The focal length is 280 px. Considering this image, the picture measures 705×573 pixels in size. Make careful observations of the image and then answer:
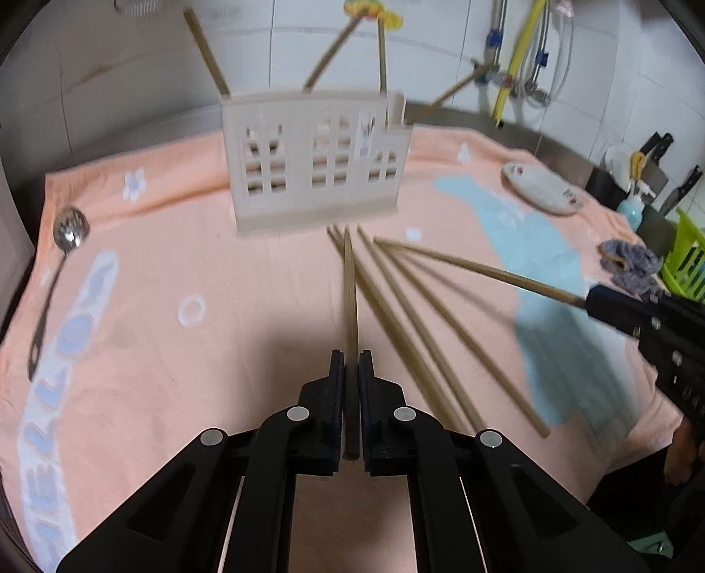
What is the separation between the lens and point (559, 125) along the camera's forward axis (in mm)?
467

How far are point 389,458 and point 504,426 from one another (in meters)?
0.140

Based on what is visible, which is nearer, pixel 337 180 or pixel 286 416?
pixel 286 416

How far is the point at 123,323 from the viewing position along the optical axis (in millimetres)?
179

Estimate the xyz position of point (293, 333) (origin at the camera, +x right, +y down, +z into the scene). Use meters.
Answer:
(-0.042, 0.034, 0.196)

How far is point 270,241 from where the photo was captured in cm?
26.8

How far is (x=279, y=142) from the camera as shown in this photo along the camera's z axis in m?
0.214

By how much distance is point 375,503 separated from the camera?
0.120m

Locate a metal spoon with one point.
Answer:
[61, 263]

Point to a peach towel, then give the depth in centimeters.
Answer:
[204, 358], 17.2 centimeters

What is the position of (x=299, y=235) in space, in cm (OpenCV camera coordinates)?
(-5.4, -5.1, 27.8)

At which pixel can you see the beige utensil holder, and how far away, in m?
(317, 163), 0.241 m

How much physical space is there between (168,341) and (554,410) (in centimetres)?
30.4

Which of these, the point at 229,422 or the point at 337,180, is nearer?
the point at 229,422

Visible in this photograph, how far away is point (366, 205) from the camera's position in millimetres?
303

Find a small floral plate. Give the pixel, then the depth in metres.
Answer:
(541, 188), 0.469 metres

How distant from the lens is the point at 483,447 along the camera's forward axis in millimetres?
62

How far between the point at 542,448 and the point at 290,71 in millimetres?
503

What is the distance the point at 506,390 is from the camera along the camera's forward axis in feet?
0.573

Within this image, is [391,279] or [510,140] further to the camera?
[510,140]

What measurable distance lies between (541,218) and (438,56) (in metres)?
0.332

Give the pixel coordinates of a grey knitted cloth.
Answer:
[630,267]
